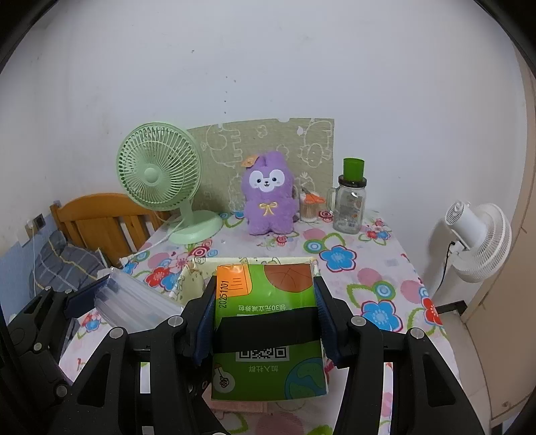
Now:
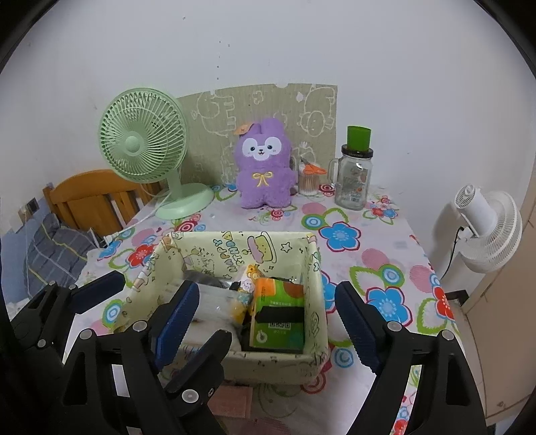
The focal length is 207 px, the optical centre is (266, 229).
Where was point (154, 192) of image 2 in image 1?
[165, 217]
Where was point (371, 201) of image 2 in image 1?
[366, 224]
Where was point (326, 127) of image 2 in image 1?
[324, 158]
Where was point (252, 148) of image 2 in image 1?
[258, 180]
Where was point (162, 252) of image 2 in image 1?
[187, 274]
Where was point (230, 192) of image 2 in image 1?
[238, 219]
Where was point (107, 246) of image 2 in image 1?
[122, 267]
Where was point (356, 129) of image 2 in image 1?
[352, 161]
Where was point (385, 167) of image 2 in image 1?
[379, 192]
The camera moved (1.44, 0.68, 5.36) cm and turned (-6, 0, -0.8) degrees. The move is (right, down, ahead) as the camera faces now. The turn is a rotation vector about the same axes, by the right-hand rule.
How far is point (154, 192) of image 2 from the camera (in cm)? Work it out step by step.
In image 1: (165, 217)
Lens distortion: too large to triangulate
Depth ≈ 60.6 cm
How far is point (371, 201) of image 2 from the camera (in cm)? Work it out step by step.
In image 1: (366, 224)
Lens distortion: too large to triangulate
Depth ≈ 47.5 cm
